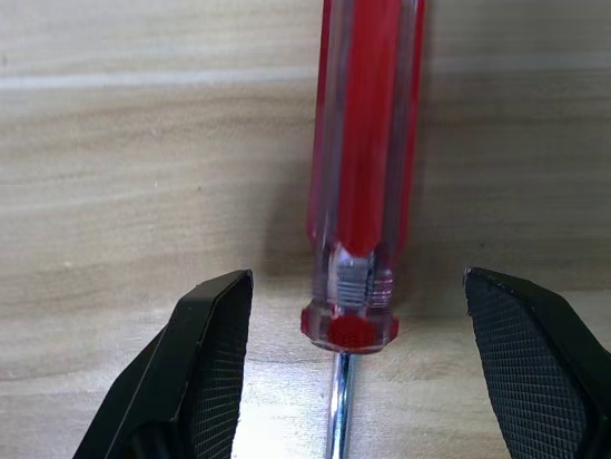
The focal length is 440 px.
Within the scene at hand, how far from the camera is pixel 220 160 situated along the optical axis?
0.389ft

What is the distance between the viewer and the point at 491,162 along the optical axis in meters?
0.113

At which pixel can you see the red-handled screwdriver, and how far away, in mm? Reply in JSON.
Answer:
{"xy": [364, 156], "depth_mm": 98}

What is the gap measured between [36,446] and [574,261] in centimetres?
15.7

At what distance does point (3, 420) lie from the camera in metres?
0.123

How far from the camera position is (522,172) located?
11.3cm

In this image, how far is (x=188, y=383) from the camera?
6.4 cm

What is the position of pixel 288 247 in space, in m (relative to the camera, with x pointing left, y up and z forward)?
(0.004, -0.005, 0.116)

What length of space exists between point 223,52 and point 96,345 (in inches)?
3.41

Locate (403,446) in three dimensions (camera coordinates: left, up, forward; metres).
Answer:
(-0.027, -0.059, 0.116)

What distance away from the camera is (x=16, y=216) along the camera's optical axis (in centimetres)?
12.3

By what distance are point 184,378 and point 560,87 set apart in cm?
11.4

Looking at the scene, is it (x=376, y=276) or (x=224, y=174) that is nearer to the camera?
(x=376, y=276)

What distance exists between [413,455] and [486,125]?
9.1 centimetres

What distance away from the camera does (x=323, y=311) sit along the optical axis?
0.099 metres

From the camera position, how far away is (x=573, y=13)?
0.112 m

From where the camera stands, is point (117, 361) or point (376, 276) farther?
point (117, 361)
